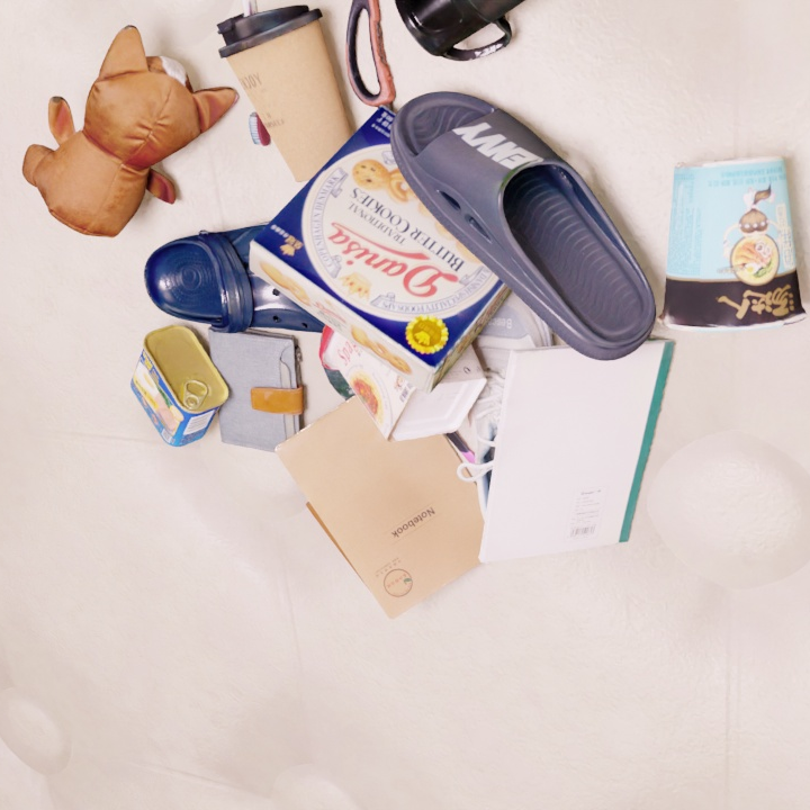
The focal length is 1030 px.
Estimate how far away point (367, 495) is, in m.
1.004
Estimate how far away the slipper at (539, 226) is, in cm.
79.9
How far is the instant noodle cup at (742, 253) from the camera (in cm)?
77.0
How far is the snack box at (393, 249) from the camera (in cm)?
84.2
